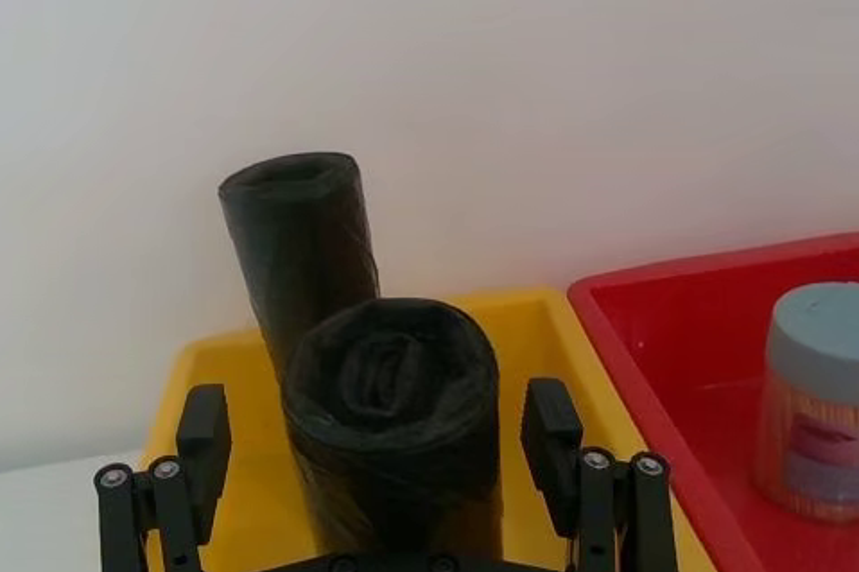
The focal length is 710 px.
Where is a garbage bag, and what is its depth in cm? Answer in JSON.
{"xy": [395, 420], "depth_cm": 12.4}
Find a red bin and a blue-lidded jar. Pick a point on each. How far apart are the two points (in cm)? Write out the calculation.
Red bin: at (752, 262), depth ≈ 33.2 cm
Blue-lidded jar: at (845, 400), depth ≈ 25.0 cm
Offset in the image plane ≈ 5.7 cm
Depth offset = 33.2 − 25.0 = 8.2 cm
Distance = √(offset in the image plane² + depth offset²) = √(5.7² + 8.2²) = 10.0 cm
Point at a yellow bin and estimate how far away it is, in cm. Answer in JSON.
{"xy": [201, 364], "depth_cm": 34.4}
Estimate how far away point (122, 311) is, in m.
0.372
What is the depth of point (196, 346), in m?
0.350
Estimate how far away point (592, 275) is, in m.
0.364
